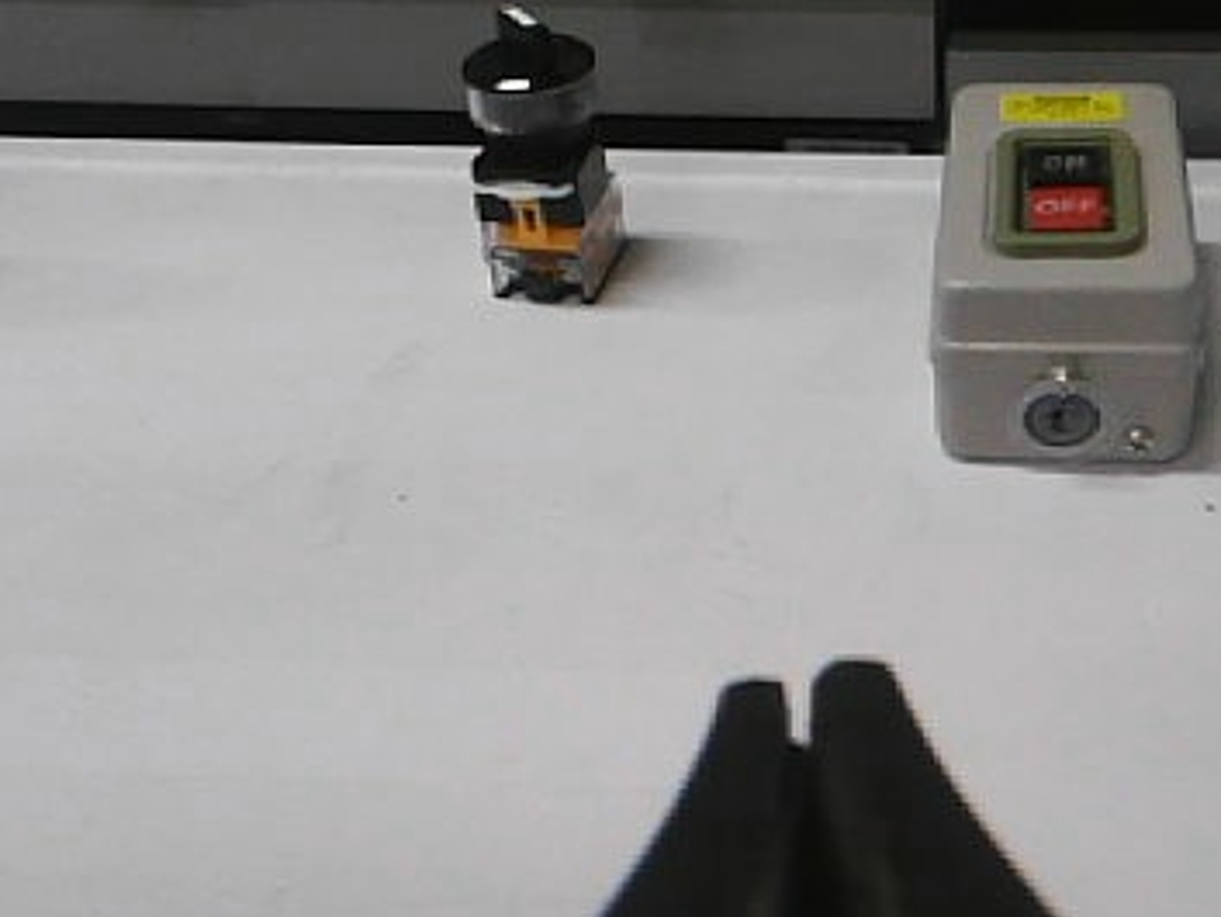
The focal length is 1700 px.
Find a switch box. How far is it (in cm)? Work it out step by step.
Position in the image: (1067, 275)
Endpoints: (935, 273), (1198, 273)
Size in pixels = 1198 - 935 = 263 px
Physical size ≈ 5.6 cm
Distance from the camera = focal length * physical size / size in pixels = 1700 * 5.6 / 263 = 36.2 cm
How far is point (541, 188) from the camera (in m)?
0.43
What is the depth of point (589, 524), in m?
0.38
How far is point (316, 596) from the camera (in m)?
0.37
